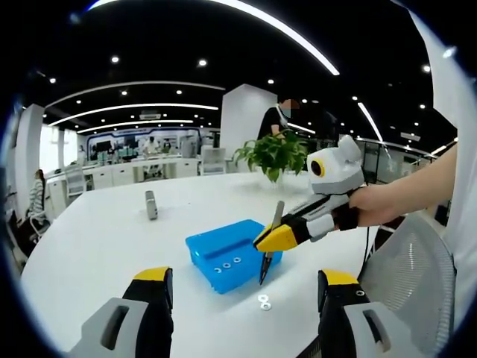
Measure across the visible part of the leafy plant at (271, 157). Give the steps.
True span ≈ 32.7 cm
Opposite edges: (247, 165), (305, 148)
Span in the image = √((305 − 247)² + (165 − 148)²) = 60 px
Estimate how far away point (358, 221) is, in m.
0.201
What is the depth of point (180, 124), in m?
4.683
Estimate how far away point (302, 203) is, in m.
0.236
